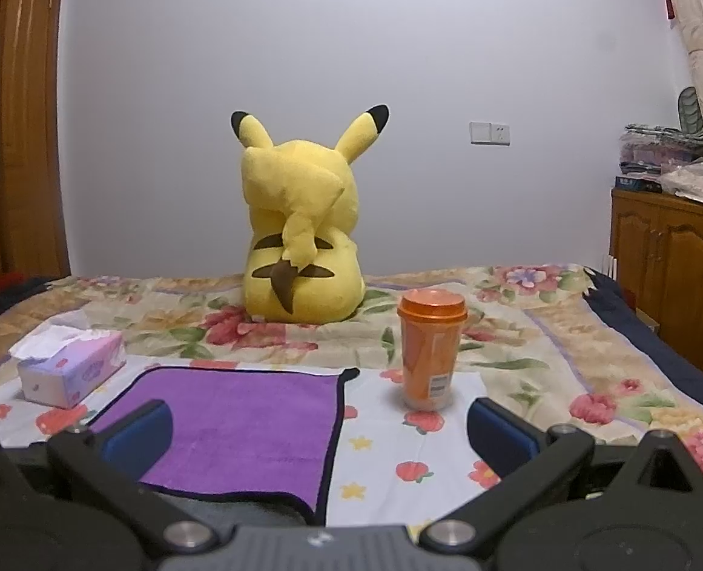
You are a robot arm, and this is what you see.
From the camera, how far is pixel [206, 440]?
A: 0.28 m
B: 0.44 m
-> B
What's the depth to pixel [593, 80]?
A: 1.61 m
B: 0.97 m
-> A
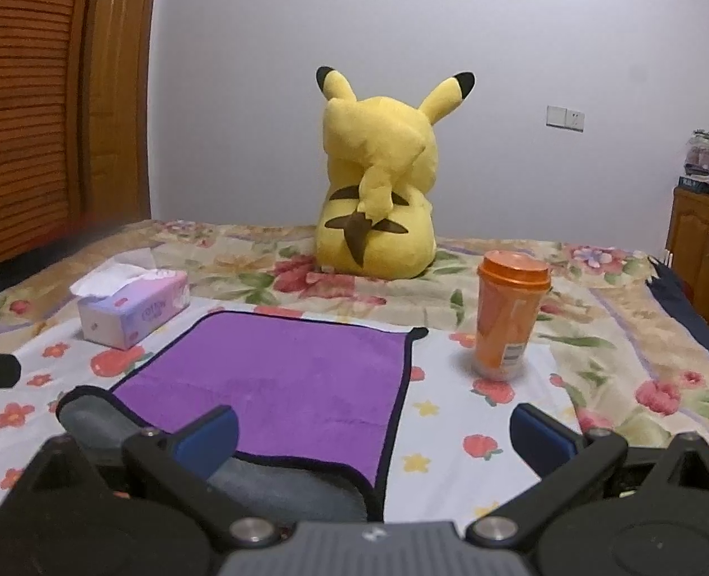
From the camera, how far is pixel [158, 333]?
A: 1.08 m
B: 0.52 m
C: 0.25 m
D: 2.27 m
-> B
What's the depth to pixel [445, 284]?
A: 0.18 m
B: 0.76 m
C: 0.37 m
D: 1.57 m
-> B
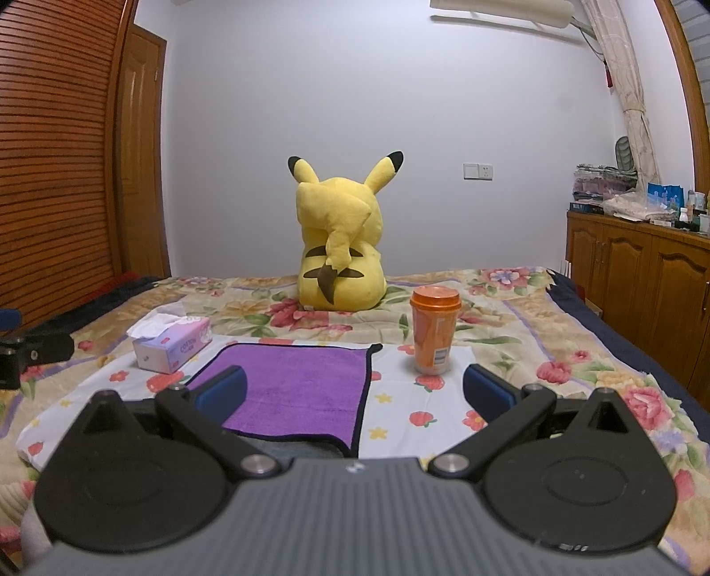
From the camera, how far is pixel [584, 436]?
A: 0.06 m
B: 0.09 m
-> A
What's the depth to pixel [323, 487]?
A: 0.08 m
B: 0.03 m
C: 0.02 m
D: 0.05 m
-> D
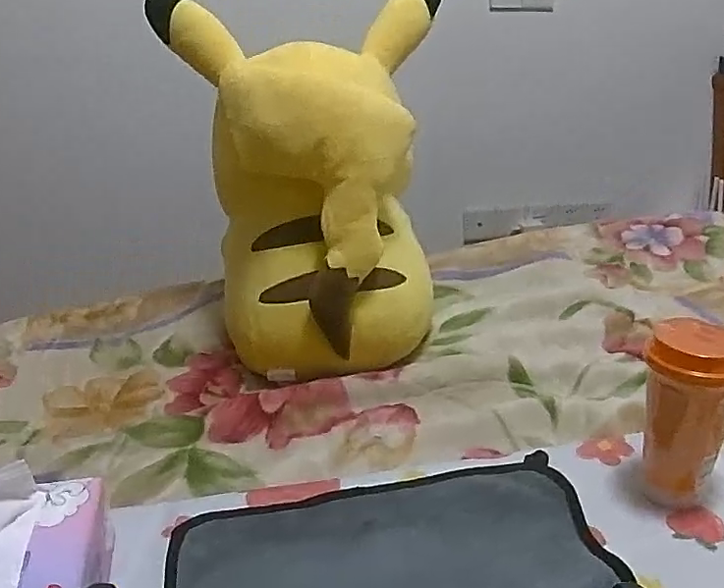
From the camera, how far is pixel [623, 526]?
A: 0.06 m
B: 0.24 m
C: 0.12 m
D: 0.50 m
-> D
What's the depth to pixel [42, 262]?
A: 0.33 m
B: 1.71 m
C: 0.99 m
D: 0.57 m
-> B
